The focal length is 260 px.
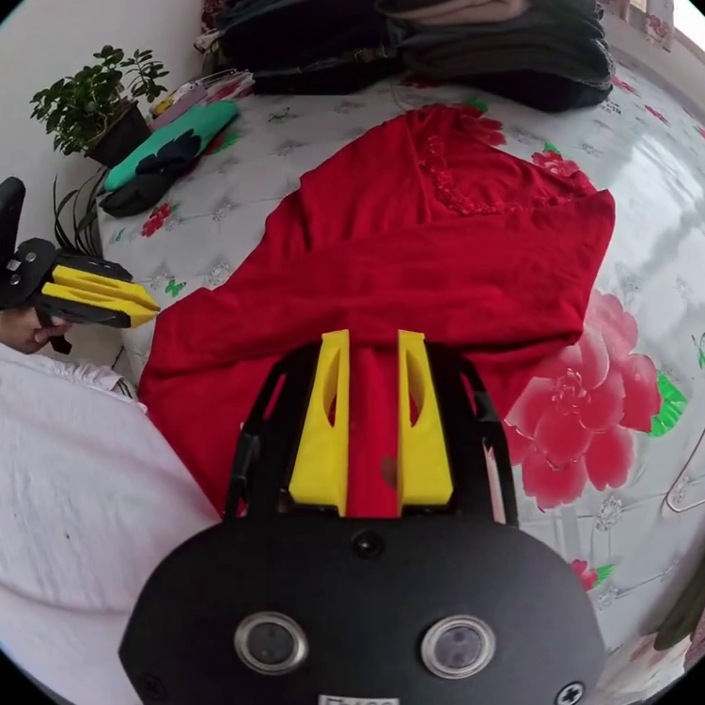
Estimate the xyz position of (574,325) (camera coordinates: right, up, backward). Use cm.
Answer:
(18.2, 2.0, -17.0)

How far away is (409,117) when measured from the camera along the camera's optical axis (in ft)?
0.83

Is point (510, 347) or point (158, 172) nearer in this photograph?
point (510, 347)

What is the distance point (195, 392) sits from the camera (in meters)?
0.24

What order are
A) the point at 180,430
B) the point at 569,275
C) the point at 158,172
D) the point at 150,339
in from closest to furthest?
the point at 569,275
the point at 180,430
the point at 150,339
the point at 158,172

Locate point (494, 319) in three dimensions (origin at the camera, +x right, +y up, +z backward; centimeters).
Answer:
(11.6, 2.6, -19.5)

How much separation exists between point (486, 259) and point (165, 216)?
504 millimetres

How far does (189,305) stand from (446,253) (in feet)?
0.93

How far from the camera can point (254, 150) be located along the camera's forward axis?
347 mm

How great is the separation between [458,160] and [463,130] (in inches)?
3.01

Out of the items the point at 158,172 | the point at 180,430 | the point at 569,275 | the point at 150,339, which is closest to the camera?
the point at 569,275

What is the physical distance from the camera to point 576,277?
0.18m

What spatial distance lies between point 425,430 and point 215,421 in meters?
0.22

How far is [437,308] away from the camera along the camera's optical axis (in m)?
0.21

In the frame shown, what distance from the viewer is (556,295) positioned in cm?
18.6

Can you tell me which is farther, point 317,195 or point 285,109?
point 285,109

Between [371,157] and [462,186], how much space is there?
0.374 ft

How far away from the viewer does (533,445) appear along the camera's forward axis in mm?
173

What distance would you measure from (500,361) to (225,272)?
305 mm

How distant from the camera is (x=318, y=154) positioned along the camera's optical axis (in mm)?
305

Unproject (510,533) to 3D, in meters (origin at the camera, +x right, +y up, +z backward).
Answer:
(0.034, -0.040, -0.044)

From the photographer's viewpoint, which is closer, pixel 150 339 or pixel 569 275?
pixel 569 275

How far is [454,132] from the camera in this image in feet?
0.83
